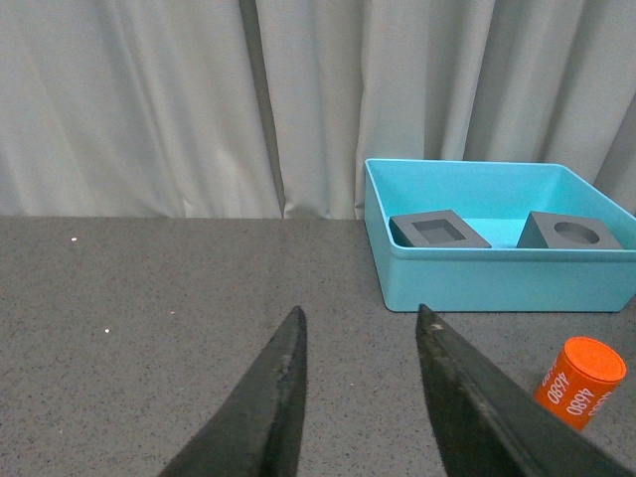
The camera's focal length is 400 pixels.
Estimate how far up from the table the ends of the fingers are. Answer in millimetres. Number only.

263

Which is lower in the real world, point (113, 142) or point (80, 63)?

point (113, 142)

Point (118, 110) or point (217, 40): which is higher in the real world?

point (217, 40)

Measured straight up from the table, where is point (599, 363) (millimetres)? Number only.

76

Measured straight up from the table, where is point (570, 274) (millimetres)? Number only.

67

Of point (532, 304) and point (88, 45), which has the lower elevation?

point (532, 304)

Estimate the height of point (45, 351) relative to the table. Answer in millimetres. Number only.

0

